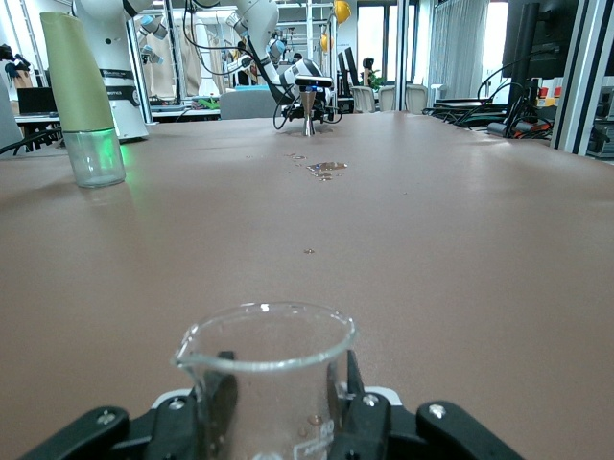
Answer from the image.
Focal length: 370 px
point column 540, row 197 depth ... 0.434 metres
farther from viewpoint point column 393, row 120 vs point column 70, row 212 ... point column 393, row 120
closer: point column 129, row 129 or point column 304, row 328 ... point column 304, row 328
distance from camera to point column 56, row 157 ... 0.860 metres
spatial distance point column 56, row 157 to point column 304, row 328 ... 0.923 metres
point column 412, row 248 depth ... 0.316 metres
